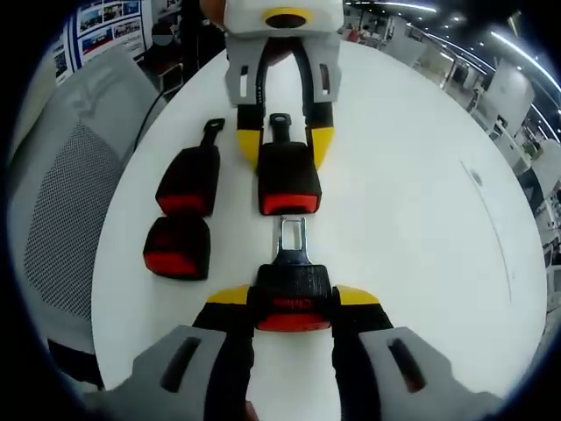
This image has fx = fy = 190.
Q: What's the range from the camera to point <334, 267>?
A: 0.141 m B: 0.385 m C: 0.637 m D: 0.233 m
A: A
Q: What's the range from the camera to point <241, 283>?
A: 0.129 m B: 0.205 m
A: A
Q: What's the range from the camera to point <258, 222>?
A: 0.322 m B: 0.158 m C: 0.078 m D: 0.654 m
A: B
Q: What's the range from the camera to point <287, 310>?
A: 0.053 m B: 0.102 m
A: B
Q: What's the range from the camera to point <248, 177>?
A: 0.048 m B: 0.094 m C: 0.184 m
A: C
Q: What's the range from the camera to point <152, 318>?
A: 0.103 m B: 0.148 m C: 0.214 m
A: A
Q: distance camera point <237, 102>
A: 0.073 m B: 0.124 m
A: B
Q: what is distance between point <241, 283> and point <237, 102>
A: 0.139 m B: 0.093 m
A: A
